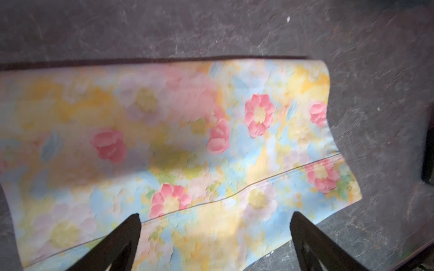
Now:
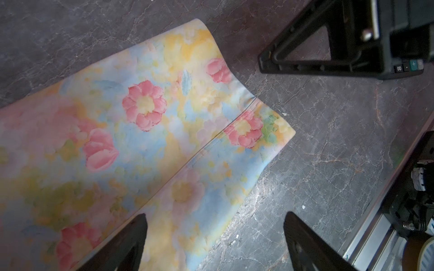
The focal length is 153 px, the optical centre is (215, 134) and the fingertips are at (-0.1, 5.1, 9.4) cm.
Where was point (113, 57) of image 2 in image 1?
[251, 62]
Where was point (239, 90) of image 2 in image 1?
[327, 139]
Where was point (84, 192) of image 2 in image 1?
[195, 164]
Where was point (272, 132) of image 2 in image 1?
[346, 190]
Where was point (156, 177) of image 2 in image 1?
[244, 178]
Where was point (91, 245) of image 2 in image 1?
[179, 207]
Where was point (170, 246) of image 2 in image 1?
[234, 238]
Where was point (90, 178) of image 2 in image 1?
[204, 156]
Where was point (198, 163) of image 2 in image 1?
[278, 183]
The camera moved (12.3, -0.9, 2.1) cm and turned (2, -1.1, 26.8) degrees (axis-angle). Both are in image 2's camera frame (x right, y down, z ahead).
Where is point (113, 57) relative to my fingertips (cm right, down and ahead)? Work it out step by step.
In image 1: (251, 62)
Lens distortion: small
With the camera's turn undone = (251, 62) rotated by (-2, 1.1, -26.8) degrees = (219, 59)
Parallax in x = 219 - 113 = 106 px
Pixels from centre = 219 - 215 = 4 px
Depth = (focal length * move right - pixels from centre * move ahead) / parallax = (153 * 12.3 - 4 * 2.1) / 106 = (1881.9 - 8.4) / 106 = 1873.5 / 106 = 17.7 cm
Right of the camera: about -11.9 cm
Down from the camera: about -8.3 cm
Offset = (right, down, depth) - fingertips = (-11.9, -8.3, 17.7) - (-0.1, 5.1, 9.4) = (-11.8, -13.4, 8.3) cm
If I closed now, would that point be between the fingertips? no
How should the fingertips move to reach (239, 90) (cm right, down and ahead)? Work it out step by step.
In image 1: (327, 139)
Lens distortion: small
With the camera's turn undone = (327, 139) rotated by (-2, 1.1, -26.8) degrees = (322, 92)
Parallax in x = 322 - 239 = 83 px
Pixels from centre = 322 - 215 = 107 px
Depth = (focal length * move right - pixels from centre * move ahead) / parallax = (153 * 12.3 - 107 * 2.1) / 83 = (1881.9 - 224.7) / 83 = 1657.2 / 83 = 20.0 cm
Right of the camera: about 3.1 cm
Down from the camera: about -5.4 cm
Offset = (right, down, depth) - fingertips = (3.1, -5.4, 20.0) - (-0.1, 5.1, 9.4) = (3.2, -10.5, 10.6) cm
If I closed now, would that point be between the fingertips? no
